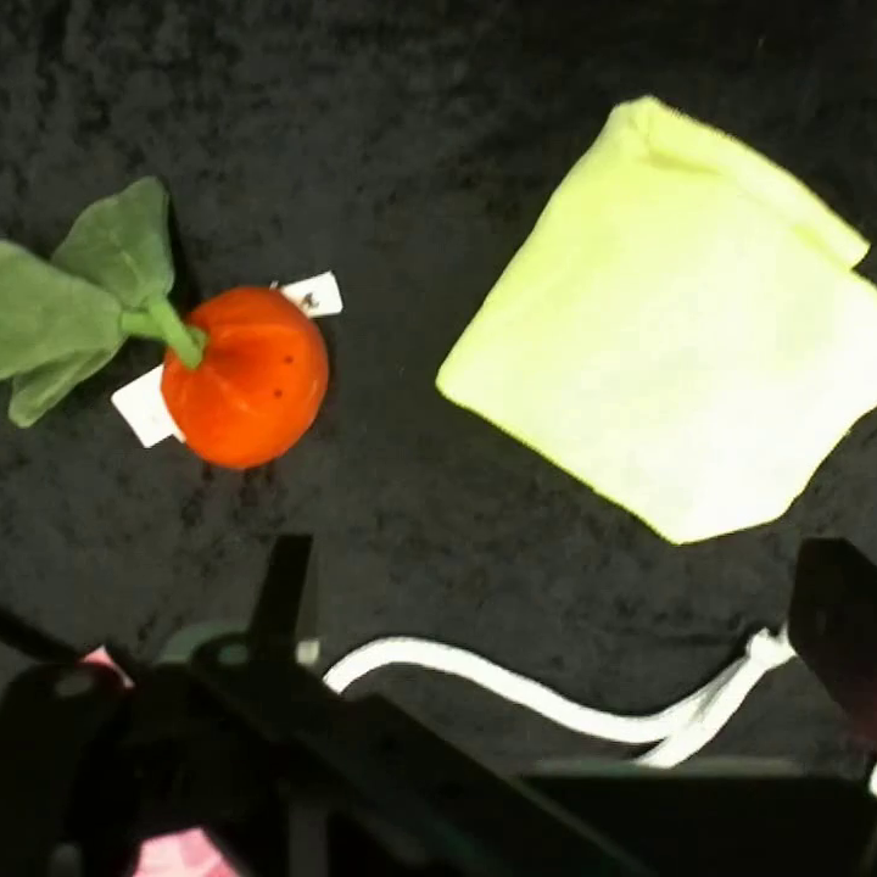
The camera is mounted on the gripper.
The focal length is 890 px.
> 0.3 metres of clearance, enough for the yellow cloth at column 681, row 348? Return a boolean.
True
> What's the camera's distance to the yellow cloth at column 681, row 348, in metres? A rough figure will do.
About 0.44 metres
